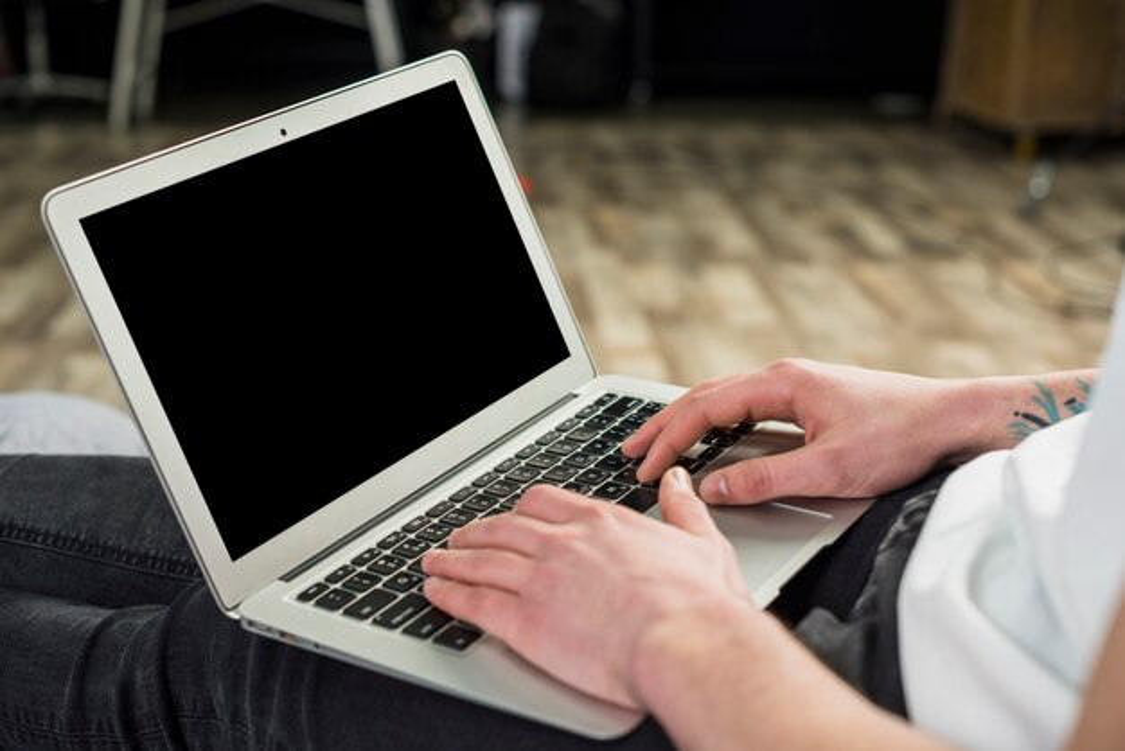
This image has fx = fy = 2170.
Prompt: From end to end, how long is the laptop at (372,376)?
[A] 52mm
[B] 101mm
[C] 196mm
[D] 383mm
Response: D

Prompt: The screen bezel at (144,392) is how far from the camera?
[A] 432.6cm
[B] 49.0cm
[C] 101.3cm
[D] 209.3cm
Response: C

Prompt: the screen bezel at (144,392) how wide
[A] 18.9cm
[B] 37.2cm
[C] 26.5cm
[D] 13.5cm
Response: C

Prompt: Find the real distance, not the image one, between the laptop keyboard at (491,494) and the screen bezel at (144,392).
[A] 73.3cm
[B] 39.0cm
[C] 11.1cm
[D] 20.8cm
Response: D

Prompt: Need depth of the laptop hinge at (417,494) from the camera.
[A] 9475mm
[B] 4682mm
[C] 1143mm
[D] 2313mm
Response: C

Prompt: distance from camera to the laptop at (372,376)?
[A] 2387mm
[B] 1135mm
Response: B

